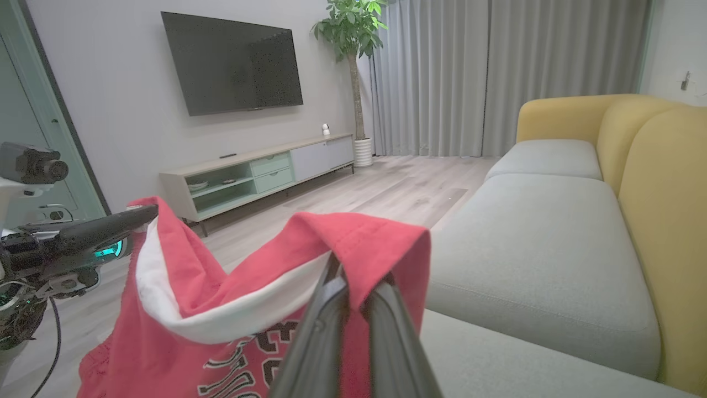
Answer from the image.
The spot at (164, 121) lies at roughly 2.1 m from the camera.
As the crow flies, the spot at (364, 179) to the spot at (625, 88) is 2.8 m.
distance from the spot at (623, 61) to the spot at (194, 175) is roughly 4.1 m
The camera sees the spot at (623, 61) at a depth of 2.5 m.
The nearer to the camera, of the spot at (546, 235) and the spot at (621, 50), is the spot at (546, 235).
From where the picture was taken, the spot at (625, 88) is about 2.6 m away.
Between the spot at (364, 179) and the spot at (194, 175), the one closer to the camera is the spot at (194, 175).
